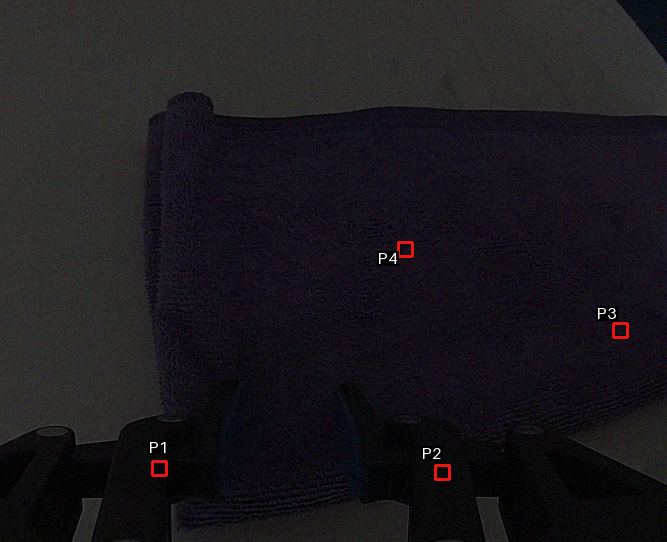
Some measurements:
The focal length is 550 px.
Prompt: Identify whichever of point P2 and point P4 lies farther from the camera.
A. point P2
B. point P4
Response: B.

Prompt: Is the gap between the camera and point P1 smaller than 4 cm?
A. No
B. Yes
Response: A.

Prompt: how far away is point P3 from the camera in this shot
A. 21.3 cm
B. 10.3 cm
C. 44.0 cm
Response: A.

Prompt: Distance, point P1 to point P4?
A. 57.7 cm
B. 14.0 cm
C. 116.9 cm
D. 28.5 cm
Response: B.

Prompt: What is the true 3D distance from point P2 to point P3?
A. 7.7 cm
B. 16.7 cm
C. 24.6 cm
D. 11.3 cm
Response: B.

